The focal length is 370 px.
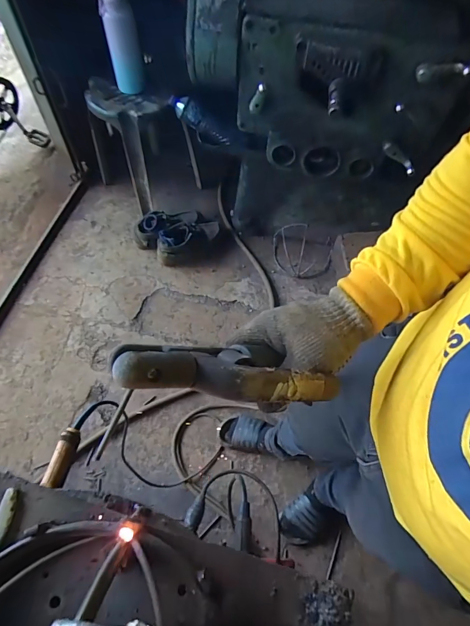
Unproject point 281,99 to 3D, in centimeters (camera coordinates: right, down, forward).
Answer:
(12.2, -56.7, 96.7)

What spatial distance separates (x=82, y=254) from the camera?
1.39 meters

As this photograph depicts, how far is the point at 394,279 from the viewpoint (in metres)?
0.32

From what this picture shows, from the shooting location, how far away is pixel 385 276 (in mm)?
325

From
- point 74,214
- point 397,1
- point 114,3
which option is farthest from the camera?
point 74,214

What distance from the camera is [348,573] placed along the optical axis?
3.285ft

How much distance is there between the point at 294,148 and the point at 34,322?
3.374 ft

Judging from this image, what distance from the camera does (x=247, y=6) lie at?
2.594ft

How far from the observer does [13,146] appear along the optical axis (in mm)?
1708

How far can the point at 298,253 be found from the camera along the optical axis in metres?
1.47

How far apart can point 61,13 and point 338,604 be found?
1464mm

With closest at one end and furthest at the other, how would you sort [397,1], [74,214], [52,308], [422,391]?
[422,391] → [397,1] → [52,308] → [74,214]

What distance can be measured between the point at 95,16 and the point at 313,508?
154.5 centimetres

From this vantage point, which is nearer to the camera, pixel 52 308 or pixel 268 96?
pixel 268 96

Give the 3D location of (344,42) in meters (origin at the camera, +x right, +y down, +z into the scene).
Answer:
(0.249, -0.616, 0.831)

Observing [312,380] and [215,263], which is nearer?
[312,380]

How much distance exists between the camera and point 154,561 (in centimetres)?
28.4

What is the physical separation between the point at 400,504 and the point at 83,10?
4.588 ft

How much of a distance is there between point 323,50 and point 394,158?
1.112 ft

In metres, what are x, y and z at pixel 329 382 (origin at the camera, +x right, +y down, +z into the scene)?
(0.079, 0.058, 0.304)

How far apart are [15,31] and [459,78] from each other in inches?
47.39

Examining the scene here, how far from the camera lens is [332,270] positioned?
1.43 m

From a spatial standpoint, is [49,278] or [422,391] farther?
[49,278]
